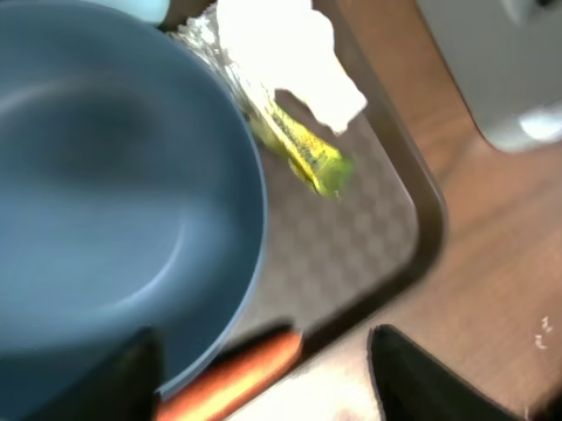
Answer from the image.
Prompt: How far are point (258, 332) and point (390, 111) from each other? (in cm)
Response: 17.0 centimetres

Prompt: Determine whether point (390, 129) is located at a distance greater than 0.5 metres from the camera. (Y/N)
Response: N

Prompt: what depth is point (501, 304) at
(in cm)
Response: 28.2 centimetres

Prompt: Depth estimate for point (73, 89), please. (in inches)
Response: 8.6 inches

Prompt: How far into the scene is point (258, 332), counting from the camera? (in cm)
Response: 24.0 centimetres

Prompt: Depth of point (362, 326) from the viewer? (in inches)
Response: 9.8 inches

